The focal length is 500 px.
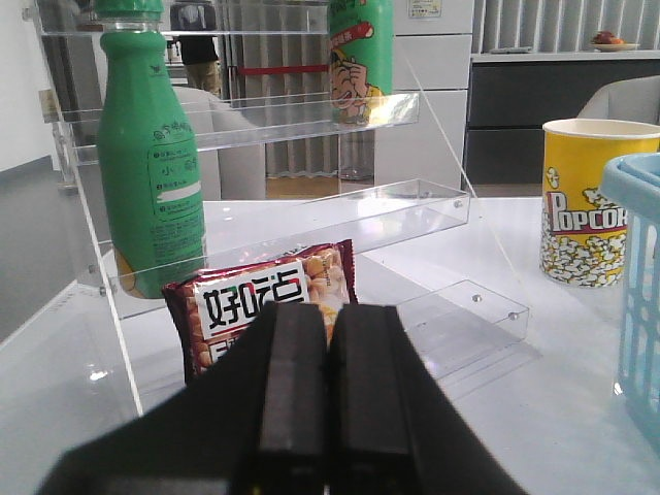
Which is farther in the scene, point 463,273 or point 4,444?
point 463,273

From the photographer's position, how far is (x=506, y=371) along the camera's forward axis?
44.2 cm

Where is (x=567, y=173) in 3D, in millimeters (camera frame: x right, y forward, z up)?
(255, 549, 55)

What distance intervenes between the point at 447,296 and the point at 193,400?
0.522 metres

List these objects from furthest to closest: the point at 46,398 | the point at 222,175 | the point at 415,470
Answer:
the point at 222,175
the point at 46,398
the point at 415,470

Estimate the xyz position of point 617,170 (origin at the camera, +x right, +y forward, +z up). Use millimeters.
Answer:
(192, 342, 36)

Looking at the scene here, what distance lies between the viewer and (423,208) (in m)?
0.484

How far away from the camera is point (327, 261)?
14.87 inches

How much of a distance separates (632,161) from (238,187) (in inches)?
59.10

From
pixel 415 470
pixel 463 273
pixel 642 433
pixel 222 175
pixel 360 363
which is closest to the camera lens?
pixel 415 470

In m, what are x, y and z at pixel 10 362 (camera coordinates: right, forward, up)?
(-0.296, 0.472, -0.128)

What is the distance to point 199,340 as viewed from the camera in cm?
32.7

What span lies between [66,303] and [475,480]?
0.604 m

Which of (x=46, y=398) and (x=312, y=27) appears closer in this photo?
(x=46, y=398)

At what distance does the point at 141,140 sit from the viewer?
32.8 cm

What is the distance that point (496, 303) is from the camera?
555mm

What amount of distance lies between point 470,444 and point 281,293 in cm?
28.8

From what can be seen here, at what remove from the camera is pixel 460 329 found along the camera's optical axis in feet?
1.664

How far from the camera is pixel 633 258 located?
1.171 feet

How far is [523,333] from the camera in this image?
49.6cm

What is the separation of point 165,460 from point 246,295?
11.14 inches

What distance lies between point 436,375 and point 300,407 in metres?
0.384

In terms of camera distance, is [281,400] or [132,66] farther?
[132,66]
